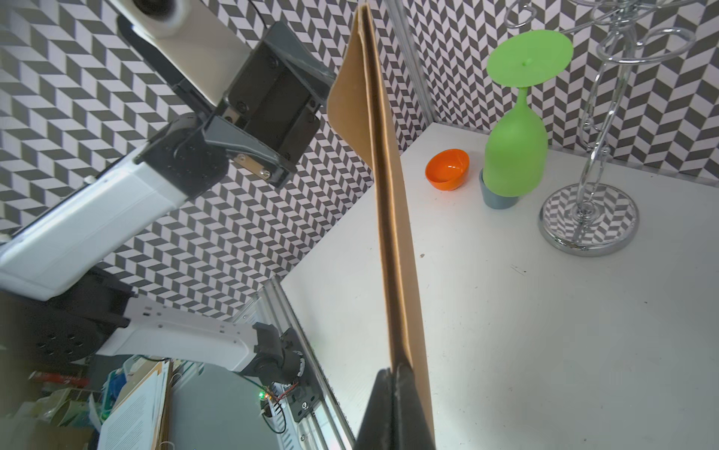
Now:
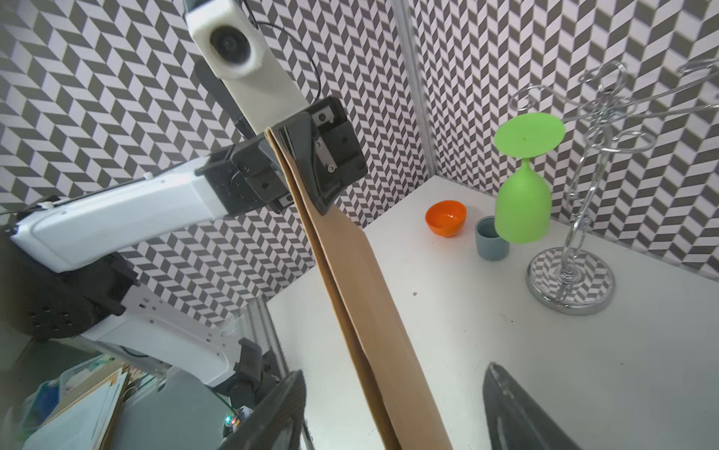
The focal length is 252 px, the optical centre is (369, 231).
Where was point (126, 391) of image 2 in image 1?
[172, 377]
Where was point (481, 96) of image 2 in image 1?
[475, 17]
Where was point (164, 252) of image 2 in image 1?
[170, 250]
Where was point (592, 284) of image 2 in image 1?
[614, 217]
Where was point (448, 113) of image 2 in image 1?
[439, 45]
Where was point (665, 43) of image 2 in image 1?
out of view
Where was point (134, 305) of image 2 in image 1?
[138, 315]
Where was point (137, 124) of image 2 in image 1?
[106, 128]
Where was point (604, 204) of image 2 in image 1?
[627, 125]
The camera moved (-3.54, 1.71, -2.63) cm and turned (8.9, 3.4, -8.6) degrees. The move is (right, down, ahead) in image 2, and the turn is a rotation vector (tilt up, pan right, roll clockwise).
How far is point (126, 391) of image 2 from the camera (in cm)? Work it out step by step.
In image 1: (172, 377)
Lens distortion: small, but non-square pixels can throw off triangulation
Depth by eye ≈ 62.2 cm
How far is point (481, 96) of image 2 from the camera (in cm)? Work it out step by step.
In image 1: (475, 17)
Lens distortion: small, but non-square pixels can throw off triangulation
Depth by eye ≈ 63.2 cm
